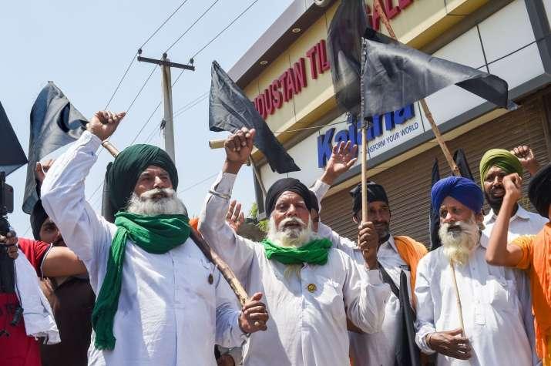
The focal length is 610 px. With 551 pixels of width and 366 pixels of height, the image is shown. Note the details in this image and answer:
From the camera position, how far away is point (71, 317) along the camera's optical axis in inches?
145

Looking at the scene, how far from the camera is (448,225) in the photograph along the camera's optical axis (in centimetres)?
384

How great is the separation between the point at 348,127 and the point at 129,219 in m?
8.23

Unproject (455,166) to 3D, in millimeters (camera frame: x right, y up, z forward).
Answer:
(1328, 119, 4516)

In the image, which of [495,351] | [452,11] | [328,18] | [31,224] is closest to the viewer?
[495,351]

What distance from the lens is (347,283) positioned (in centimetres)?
370

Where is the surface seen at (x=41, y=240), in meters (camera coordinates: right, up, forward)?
(-1.52, -0.38, 3.98)

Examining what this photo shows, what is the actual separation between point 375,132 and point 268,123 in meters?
3.56

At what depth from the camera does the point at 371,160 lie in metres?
10.3

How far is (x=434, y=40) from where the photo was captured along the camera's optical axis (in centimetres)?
893

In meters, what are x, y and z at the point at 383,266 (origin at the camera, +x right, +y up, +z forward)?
(0.75, -0.58, 4.25)

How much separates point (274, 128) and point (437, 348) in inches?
393

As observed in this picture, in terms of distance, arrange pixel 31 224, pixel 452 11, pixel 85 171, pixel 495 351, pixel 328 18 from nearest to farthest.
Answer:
pixel 85 171
pixel 495 351
pixel 31 224
pixel 452 11
pixel 328 18

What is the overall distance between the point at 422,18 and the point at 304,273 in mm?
6376

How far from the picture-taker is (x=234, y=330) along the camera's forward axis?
302 centimetres

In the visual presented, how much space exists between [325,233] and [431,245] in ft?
2.47

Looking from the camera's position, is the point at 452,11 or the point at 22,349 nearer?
the point at 22,349

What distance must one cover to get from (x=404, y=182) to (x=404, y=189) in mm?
116

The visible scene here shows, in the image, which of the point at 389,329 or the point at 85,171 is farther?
the point at 389,329

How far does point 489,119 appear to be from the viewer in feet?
26.8

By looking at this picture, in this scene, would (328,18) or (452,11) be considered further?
(328,18)

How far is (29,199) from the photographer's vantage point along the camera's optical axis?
13.6ft

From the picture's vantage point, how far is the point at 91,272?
2.94 metres
